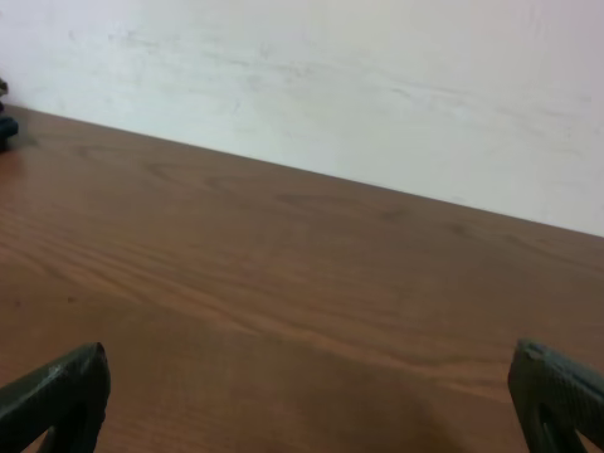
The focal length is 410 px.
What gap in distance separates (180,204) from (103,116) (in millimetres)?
300

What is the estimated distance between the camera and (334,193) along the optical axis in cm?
57.6

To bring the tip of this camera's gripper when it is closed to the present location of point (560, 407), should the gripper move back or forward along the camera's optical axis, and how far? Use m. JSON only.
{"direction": "back", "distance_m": 0.021}

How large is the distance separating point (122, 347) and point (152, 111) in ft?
1.48

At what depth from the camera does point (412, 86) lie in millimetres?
539

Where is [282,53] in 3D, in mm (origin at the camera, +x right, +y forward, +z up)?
(-26, 557, 237)

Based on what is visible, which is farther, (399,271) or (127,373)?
(399,271)

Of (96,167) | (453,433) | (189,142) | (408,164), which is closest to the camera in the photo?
(453,433)

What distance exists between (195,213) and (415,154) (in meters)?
0.32

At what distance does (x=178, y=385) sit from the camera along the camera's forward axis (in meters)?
0.28

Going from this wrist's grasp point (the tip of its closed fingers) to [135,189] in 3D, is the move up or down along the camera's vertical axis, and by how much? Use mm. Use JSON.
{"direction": "up", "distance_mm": 81}

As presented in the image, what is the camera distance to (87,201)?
18.38 inches

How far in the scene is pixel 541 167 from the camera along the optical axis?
0.55 m

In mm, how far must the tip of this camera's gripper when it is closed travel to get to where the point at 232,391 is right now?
209

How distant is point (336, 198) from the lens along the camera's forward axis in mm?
565

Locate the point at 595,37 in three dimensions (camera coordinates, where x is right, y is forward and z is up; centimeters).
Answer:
(34.3, 46.8, 22.1)

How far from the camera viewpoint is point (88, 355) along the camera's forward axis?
9.0 centimetres

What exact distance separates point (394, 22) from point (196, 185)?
0.33 meters

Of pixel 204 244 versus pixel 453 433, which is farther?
pixel 204 244

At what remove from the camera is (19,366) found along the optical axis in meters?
0.28

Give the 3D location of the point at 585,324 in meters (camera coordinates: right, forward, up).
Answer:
(0.282, 0.399, -0.097)

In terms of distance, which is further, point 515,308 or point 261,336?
point 515,308

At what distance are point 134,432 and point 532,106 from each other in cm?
55.7

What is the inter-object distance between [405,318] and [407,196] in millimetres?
266

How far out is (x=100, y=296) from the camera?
0.34 metres

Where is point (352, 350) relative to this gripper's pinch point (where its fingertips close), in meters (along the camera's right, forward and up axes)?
(0.041, 0.234, -0.065)

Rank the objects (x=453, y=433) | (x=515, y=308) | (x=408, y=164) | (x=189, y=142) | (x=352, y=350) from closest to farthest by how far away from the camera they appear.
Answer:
(x=453, y=433), (x=352, y=350), (x=515, y=308), (x=408, y=164), (x=189, y=142)
